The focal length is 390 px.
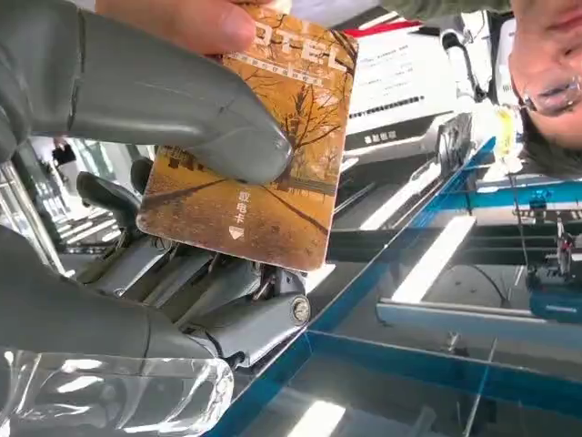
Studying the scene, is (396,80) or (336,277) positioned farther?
(396,80)

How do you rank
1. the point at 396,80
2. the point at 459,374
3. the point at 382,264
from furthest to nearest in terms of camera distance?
the point at 396,80 > the point at 382,264 > the point at 459,374

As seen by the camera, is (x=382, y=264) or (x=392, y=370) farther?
(x=382, y=264)

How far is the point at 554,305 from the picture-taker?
1.877 meters

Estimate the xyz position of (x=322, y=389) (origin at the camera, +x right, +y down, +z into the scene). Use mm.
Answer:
(190, 1046, 2405)

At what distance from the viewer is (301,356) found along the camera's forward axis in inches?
100.31

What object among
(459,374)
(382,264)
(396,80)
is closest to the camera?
(459,374)

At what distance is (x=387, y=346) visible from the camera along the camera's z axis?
7.858ft

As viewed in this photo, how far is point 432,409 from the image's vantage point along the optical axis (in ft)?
6.982

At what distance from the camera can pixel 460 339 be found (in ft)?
8.201

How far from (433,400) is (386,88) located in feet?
17.803

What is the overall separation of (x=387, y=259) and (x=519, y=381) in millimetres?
1393

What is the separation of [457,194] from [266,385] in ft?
10.215

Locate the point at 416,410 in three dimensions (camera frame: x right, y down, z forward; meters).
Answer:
(0.681, 1.047, 2.157)

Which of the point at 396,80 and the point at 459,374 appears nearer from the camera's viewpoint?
the point at 459,374

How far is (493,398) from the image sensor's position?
86.42 inches

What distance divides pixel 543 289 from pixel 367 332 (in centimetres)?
113.3

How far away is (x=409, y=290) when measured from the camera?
9.355ft

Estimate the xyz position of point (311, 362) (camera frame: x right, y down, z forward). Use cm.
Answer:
(13.4, 96.5, 262.6)

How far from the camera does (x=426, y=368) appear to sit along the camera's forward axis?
2.321 meters

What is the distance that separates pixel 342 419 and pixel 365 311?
910 millimetres

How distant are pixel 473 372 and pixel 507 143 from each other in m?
1.258

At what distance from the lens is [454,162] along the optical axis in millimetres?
5001
